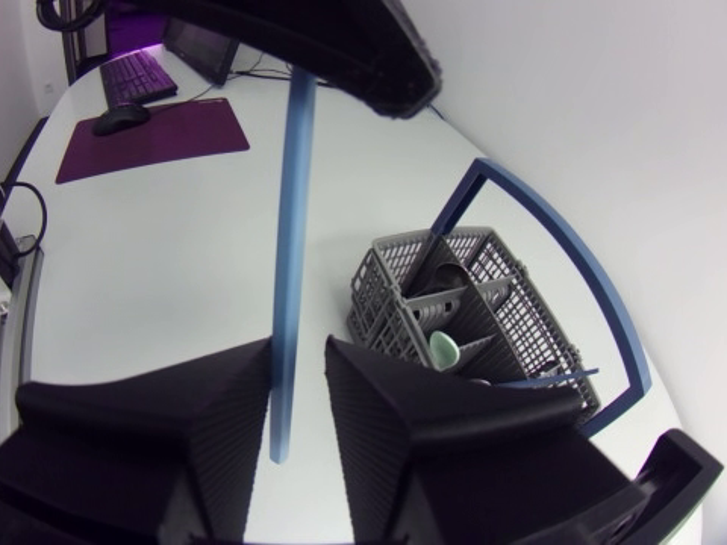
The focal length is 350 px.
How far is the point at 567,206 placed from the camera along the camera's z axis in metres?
0.62

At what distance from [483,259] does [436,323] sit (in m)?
0.10

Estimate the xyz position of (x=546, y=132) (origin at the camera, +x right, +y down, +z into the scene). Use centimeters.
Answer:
(40.1, -28.5, 61.7)

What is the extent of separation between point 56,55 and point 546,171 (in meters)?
2.88

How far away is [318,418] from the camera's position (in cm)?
29.2

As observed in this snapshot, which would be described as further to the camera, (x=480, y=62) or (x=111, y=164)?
(x=480, y=62)

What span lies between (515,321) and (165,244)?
0.40 meters

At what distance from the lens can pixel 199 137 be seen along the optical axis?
530mm

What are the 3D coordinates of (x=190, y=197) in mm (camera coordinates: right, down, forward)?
(-240, -105, 430)

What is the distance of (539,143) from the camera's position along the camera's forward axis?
0.64 metres

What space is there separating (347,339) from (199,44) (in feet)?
2.96

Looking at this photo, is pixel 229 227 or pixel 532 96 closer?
pixel 229 227

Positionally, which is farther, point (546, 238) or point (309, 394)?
point (546, 238)

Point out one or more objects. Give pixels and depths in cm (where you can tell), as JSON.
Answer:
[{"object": "long blue utensil handle", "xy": [285, 227]}, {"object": "basket", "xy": [470, 303], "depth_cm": 28.4}]

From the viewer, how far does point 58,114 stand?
1.656 feet

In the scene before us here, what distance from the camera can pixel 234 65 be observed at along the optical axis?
82.7cm

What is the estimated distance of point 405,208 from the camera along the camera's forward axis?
1.740ft

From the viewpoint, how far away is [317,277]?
15.61 inches
